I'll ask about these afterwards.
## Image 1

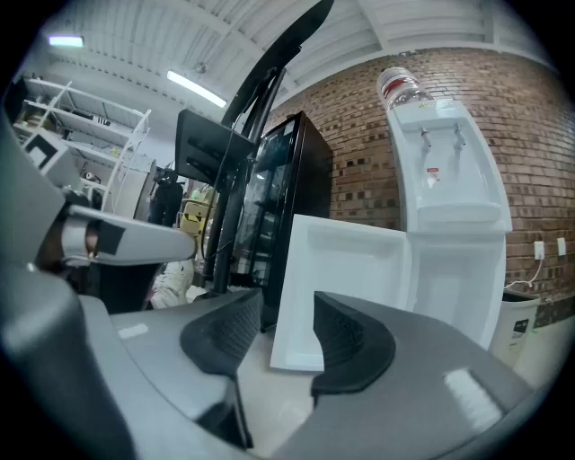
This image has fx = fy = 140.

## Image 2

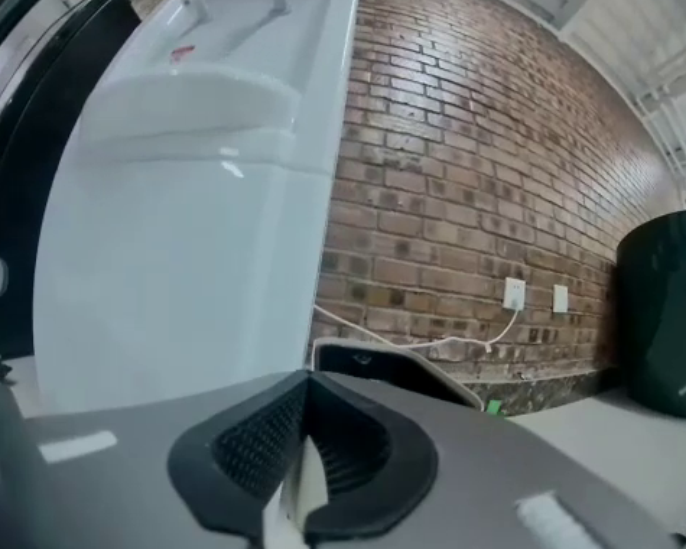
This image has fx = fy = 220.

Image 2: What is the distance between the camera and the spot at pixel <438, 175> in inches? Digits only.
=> 22.0
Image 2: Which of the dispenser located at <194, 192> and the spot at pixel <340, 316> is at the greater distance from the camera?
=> spot at pixel <340, 316>
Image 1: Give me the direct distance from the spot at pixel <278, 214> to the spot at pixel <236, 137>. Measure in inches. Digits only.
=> 11.5
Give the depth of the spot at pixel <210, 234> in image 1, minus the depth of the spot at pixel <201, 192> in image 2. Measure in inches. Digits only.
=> 17.9
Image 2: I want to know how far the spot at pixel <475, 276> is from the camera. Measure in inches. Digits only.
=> 22.1
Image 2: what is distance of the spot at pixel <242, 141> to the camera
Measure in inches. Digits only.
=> 4.6
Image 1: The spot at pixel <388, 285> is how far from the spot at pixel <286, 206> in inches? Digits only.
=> 15.6
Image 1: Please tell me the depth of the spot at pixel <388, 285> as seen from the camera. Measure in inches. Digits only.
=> 9.5
